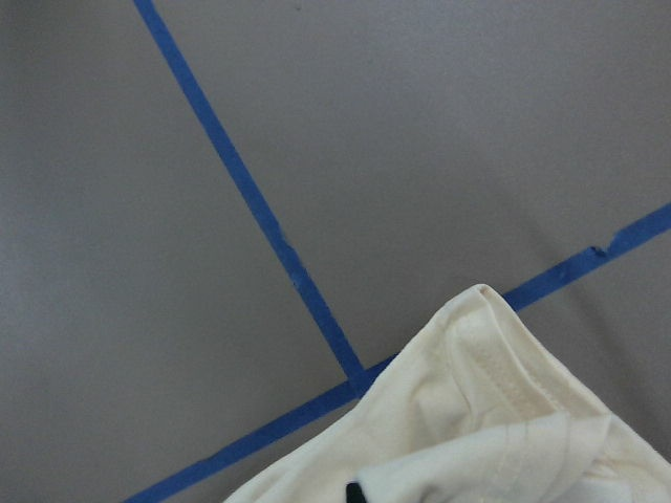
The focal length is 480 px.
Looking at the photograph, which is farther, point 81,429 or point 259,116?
point 81,429

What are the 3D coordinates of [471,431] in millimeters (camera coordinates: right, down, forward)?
(62, 83, 222)

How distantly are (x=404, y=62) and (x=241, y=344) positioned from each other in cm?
17.0

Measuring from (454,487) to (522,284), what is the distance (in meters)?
0.097

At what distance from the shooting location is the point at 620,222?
0.218 metres

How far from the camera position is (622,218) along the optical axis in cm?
21.8

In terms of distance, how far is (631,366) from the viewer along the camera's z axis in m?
0.215

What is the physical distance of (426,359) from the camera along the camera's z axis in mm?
226

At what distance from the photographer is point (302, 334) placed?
9.98 inches

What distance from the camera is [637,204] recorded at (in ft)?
0.709

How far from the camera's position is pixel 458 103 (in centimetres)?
23.7

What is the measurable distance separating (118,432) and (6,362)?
9.1 cm

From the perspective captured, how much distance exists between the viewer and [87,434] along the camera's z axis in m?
0.285

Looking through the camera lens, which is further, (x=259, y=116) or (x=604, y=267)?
(x=259, y=116)

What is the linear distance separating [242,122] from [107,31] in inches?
4.26

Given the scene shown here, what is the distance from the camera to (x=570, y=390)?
0.210 metres

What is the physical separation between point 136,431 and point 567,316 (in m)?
0.238

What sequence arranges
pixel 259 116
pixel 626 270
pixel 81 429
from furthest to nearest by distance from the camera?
1. pixel 81 429
2. pixel 259 116
3. pixel 626 270

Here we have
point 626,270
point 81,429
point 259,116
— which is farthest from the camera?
point 81,429

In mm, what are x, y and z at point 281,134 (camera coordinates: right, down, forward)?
(-30, -62, 260)

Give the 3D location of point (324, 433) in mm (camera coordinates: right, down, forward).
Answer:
(-6, 91, 240)

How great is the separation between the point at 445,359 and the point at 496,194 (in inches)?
3.24

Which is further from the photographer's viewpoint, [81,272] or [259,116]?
[81,272]
